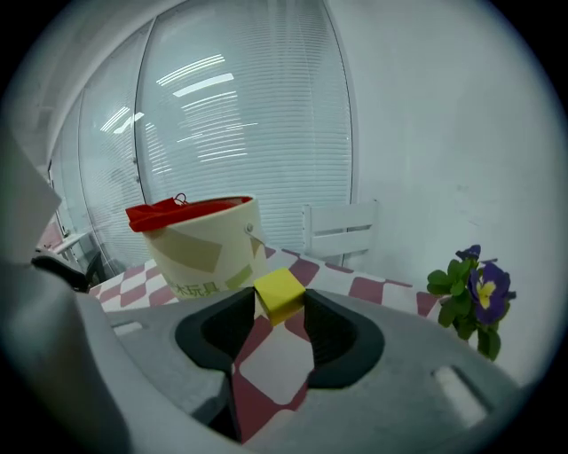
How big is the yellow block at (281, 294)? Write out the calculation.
Real span ≈ 3.6 cm
Edges: (271, 272), (292, 316)
Span in pixels = √((292 - 271)² + (316 - 272)²) = 49 px
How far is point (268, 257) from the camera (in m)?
0.370
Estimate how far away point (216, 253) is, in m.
0.132
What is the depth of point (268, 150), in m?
0.517
